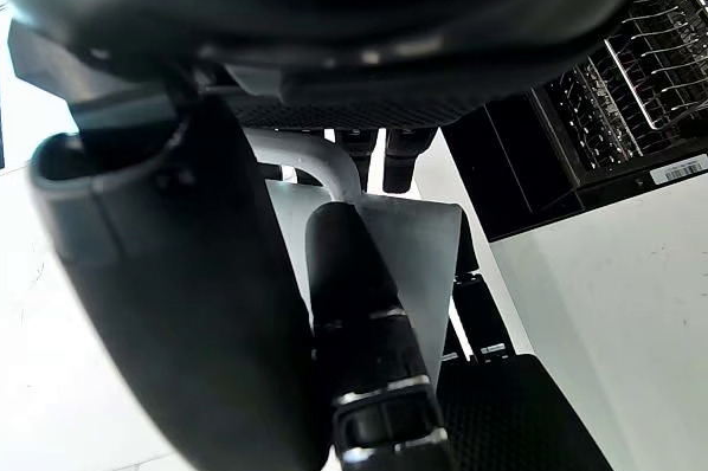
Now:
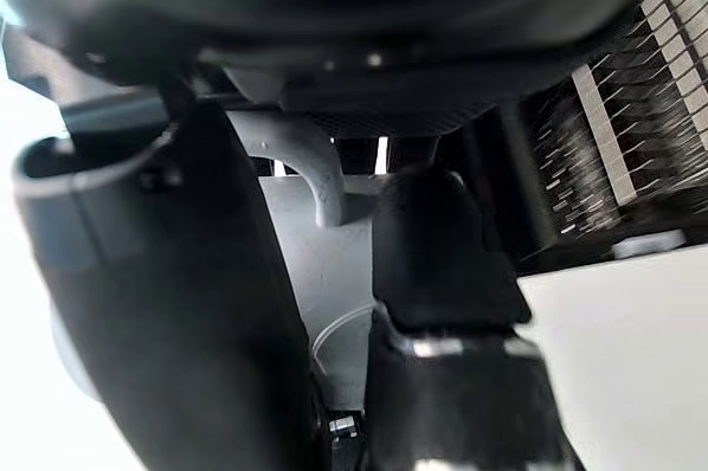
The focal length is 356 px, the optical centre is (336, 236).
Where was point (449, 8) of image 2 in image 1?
on the gripper
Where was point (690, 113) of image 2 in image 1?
out of view
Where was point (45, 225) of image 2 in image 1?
moved
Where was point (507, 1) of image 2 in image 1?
on the gripper
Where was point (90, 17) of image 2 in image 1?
on the gripper
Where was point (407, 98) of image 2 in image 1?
on the gripper
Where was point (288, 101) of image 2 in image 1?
on the gripper
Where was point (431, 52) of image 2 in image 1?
on the gripper
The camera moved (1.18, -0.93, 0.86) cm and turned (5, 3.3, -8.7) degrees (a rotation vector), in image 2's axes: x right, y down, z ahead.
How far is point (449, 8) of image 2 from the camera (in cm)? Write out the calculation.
In image 1: it moves with the camera, so can't triangulate
Depth by eye ~ 4.1 cm
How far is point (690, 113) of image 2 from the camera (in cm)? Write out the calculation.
In image 1: out of view, so can't triangulate
Depth by eye ~ 38.4 cm
